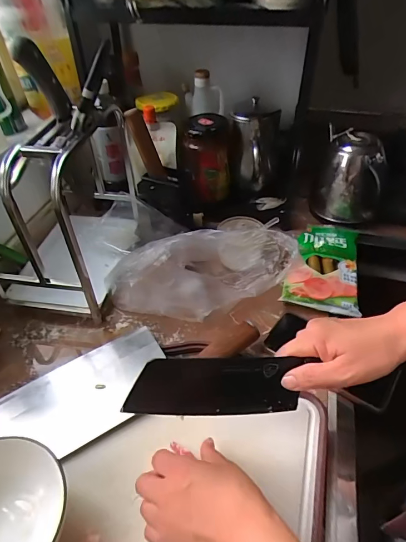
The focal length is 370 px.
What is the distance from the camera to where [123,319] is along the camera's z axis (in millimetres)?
553

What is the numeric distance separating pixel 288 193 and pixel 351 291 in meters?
0.278

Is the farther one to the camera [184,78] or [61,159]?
[184,78]

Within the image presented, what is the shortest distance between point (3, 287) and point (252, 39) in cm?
55.0

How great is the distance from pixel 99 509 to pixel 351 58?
983mm

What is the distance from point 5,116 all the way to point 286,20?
18.16 inches

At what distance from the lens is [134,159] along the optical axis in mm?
682

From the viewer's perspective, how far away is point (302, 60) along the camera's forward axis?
70.7cm

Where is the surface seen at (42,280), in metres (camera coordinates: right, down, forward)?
(-0.223, 0.014, 0.507)

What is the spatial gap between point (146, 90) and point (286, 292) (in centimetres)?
51.4

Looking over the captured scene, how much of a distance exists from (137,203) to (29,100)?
0.862 ft

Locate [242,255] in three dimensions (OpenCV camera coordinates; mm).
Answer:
(63, -25, 588)

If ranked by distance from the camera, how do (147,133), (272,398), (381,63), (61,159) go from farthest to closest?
(381,63) > (147,133) > (61,159) > (272,398)

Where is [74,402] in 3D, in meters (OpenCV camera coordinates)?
(-0.154, 0.156, 0.436)

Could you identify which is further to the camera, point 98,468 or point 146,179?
point 146,179

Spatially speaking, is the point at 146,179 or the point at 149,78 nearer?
the point at 146,179

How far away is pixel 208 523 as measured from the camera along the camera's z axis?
0.275m

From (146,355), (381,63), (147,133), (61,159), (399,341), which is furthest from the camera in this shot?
(381,63)

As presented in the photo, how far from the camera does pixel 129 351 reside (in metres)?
0.482

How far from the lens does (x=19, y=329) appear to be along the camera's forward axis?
54.1cm

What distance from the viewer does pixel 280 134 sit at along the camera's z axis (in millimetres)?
796

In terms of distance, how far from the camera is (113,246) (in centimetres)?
61.7

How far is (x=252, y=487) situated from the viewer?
29.6 cm
